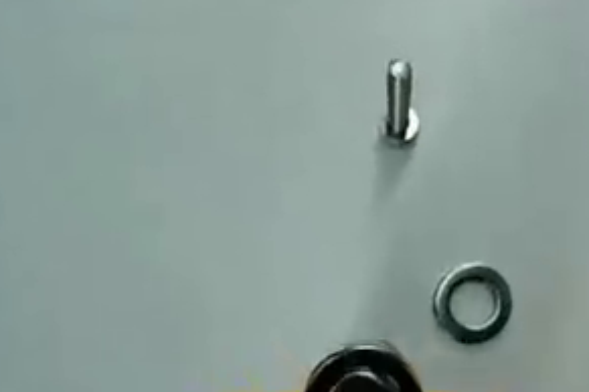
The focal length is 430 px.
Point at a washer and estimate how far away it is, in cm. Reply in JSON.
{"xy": [474, 271], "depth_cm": 19.1}
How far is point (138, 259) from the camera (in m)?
0.21
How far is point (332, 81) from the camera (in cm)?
22.1
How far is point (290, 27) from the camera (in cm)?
23.3
